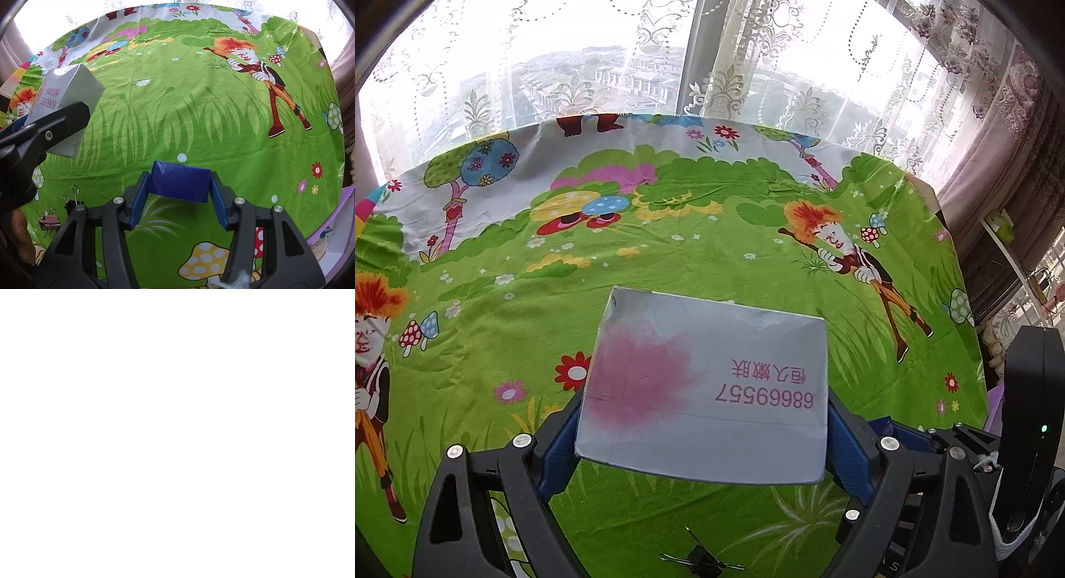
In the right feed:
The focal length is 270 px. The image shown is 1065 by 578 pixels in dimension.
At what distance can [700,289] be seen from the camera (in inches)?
9.36

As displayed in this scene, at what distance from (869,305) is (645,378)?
0.275 meters

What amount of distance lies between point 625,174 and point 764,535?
0.410 m

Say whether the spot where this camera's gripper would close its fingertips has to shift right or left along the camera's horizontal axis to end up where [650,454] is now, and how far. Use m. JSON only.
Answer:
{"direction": "left", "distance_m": 0.017}

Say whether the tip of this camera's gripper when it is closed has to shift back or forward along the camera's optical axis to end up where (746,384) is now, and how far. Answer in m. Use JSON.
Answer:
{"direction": "back", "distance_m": 0.041}

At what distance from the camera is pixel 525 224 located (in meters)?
0.253

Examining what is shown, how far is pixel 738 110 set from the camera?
16.20 inches

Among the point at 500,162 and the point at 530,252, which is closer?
the point at 530,252

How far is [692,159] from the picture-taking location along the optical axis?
1.200 ft

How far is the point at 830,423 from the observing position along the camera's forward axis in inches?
3.40

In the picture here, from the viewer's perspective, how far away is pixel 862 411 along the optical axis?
194mm

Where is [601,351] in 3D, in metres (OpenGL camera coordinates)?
(-0.037, -0.015, -0.091)

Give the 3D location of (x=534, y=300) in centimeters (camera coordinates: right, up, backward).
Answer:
(-14.4, 0.6, -20.0)

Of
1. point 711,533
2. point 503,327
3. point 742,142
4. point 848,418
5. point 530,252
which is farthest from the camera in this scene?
point 742,142

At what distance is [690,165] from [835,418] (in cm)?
37.5

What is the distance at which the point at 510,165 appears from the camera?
28.5cm

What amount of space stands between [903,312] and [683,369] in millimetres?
318

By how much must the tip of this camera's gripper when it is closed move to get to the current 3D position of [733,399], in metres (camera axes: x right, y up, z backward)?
(0.010, 0.004, 0.043)

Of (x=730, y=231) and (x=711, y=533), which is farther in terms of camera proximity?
(x=730, y=231)

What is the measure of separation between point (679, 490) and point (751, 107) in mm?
570

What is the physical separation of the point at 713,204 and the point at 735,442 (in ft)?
0.976

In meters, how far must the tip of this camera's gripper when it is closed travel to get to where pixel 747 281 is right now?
0.144

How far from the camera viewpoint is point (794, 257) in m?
0.290

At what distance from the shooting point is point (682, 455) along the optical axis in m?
0.078

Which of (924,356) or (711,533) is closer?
(711,533)

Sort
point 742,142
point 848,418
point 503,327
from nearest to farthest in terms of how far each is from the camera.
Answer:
1. point 848,418
2. point 503,327
3. point 742,142

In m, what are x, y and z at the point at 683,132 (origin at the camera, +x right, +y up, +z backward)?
(-0.034, 0.284, -0.379)
